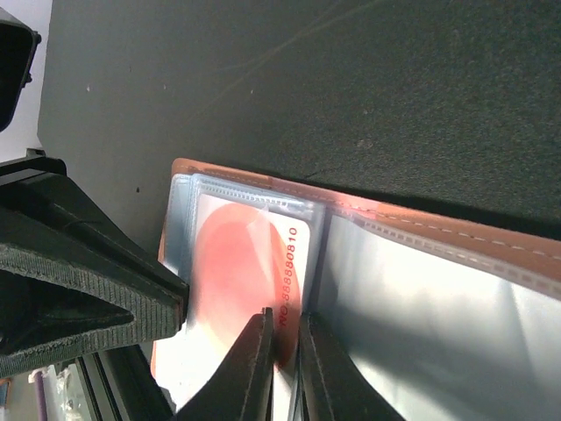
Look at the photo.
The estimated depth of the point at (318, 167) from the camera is 4.0 in.
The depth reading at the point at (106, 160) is 9.9 in.
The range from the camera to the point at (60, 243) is 4.4 in.
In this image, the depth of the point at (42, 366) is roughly 4.8 in.
